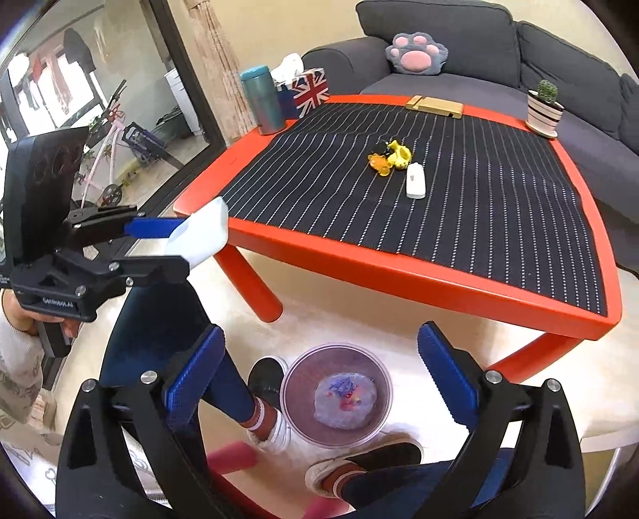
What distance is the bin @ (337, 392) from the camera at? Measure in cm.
54.7 cm

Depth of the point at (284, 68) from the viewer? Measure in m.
0.479 m

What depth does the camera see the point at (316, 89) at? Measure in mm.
520 mm

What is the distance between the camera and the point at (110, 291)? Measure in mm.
100 mm

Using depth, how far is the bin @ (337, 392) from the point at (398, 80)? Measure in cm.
106.8 cm

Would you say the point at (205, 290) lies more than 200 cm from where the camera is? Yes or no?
no

